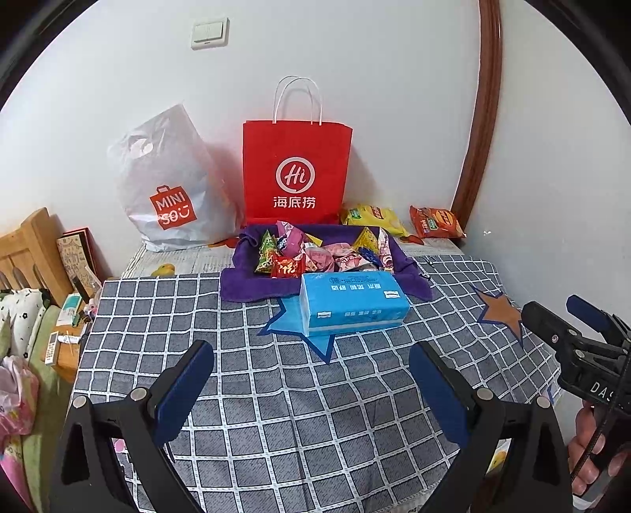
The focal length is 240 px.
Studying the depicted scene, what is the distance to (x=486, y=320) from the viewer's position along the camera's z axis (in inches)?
15.39

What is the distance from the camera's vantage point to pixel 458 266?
542 mm

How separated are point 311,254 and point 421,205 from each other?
508mm

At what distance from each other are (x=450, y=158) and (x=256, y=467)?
0.88 metres

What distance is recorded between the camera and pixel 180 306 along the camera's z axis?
36.9 cm

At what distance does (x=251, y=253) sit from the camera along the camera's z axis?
476 millimetres

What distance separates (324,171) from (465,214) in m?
0.55

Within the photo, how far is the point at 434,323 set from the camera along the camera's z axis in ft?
1.27

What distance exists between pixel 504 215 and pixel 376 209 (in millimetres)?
411

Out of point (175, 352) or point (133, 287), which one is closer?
point (175, 352)

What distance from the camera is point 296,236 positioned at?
45.2 cm

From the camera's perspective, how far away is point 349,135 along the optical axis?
44.5cm

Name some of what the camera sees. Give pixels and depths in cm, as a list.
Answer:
- checked tabletop (276, 395): 26.8 cm
- blue tissue box (353, 302): 33.6 cm
- purple cloth (252, 284): 38.3 cm

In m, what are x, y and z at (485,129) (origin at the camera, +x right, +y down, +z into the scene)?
(0.548, -0.455, 0.512)

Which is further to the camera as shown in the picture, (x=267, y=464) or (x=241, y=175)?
(x=241, y=175)

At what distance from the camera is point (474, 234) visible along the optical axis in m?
0.69

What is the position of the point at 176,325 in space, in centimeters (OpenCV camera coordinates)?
(-21.4, 8.1, 33.7)

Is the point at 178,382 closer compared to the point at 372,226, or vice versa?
the point at 178,382
